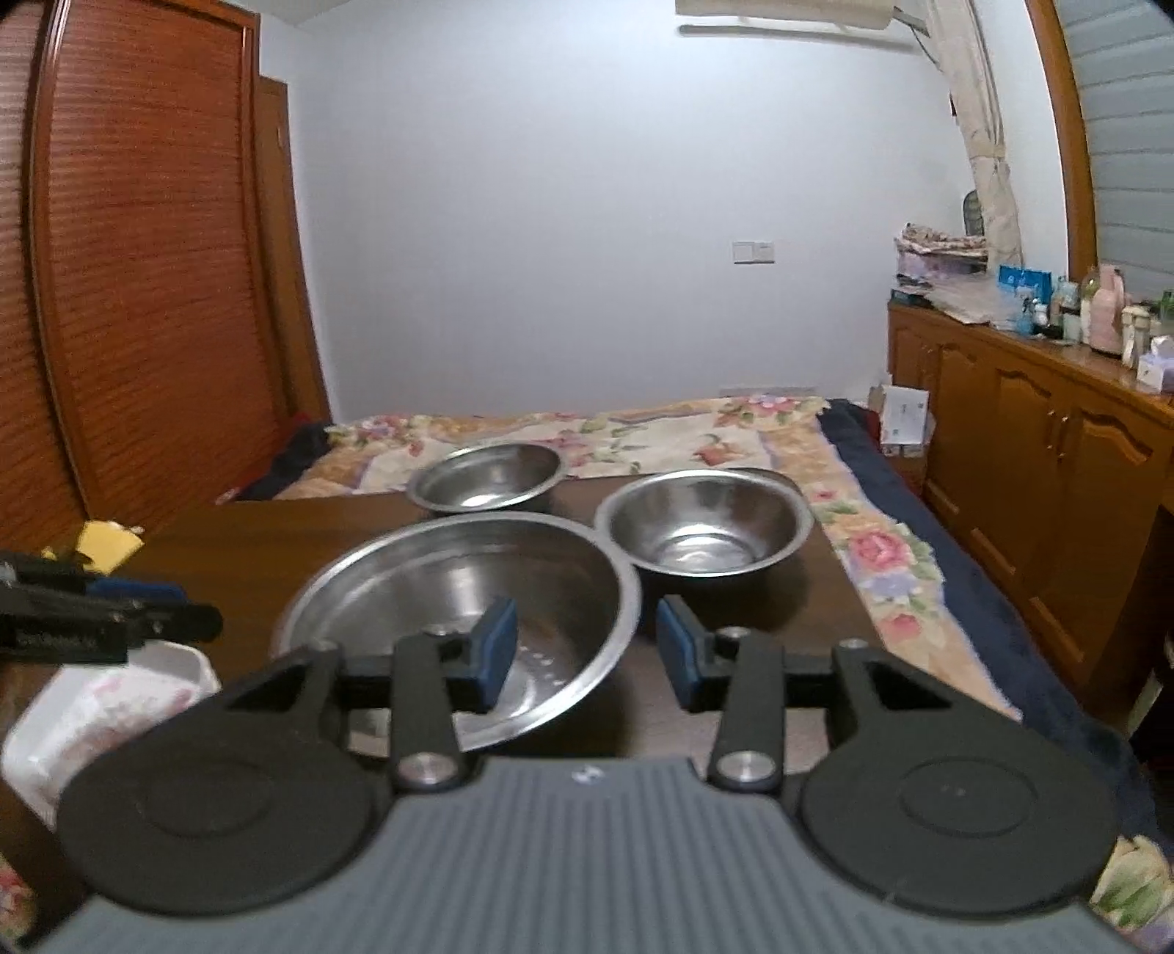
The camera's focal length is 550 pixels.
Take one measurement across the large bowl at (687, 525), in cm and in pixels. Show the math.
Actual span: about 12.9 cm
Opposite edges: (595, 525), (812, 525)
Span in the image = 812 - 595 = 217 px
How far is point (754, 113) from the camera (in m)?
1.668
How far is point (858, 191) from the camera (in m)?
1.729
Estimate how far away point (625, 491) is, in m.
0.361
